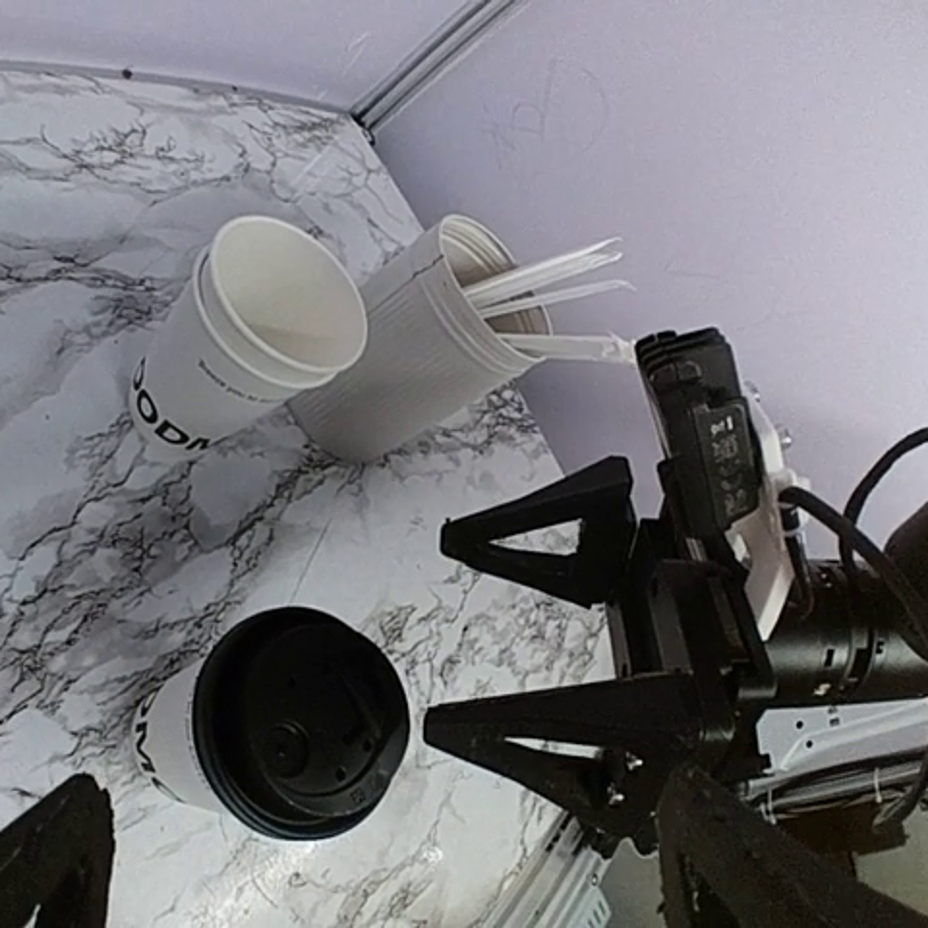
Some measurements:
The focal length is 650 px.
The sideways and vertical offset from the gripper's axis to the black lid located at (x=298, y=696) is 29 millimeters to the left and 73 millimeters down.
